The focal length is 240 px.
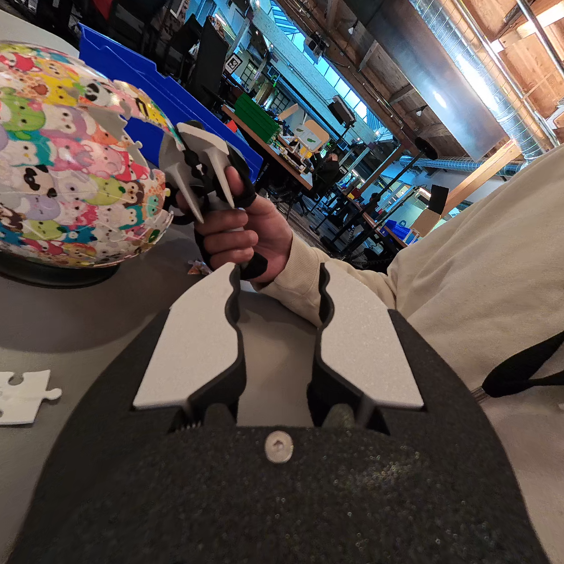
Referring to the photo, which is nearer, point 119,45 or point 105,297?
point 105,297

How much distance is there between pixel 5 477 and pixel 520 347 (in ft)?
1.11

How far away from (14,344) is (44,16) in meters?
3.70

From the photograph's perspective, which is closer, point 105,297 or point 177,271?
point 105,297

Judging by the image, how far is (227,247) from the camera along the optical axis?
9.71 inches

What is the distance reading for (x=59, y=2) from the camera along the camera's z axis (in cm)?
213.7

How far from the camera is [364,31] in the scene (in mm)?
4629

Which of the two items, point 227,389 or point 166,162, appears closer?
point 227,389

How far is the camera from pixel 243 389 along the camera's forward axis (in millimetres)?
77

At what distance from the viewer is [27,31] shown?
0.44m

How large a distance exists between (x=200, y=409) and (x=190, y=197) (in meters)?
0.18

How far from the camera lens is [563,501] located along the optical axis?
14.9cm

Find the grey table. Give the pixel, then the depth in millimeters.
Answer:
(91,320), 172 millimeters

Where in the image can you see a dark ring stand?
(57, 273)

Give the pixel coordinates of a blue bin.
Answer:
[182,109]

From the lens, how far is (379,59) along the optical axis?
193.85 inches

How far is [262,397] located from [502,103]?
4304 millimetres

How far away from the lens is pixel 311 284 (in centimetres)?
34.5

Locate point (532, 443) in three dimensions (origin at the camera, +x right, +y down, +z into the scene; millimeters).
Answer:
(178, 115, 169)

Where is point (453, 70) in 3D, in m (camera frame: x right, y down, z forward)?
(2.233, -2.764, 3.114)
